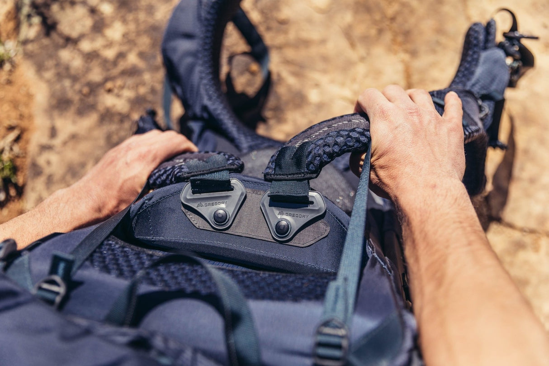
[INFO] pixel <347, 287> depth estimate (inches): 15.2
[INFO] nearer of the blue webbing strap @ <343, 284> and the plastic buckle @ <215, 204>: blue webbing strap
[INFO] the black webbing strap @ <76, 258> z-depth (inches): 16.7
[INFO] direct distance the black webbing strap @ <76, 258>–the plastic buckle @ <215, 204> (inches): 5.8
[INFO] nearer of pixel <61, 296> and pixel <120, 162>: pixel <61, 296>
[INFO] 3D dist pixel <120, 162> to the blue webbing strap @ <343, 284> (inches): 15.4
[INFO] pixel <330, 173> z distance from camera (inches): 24.1
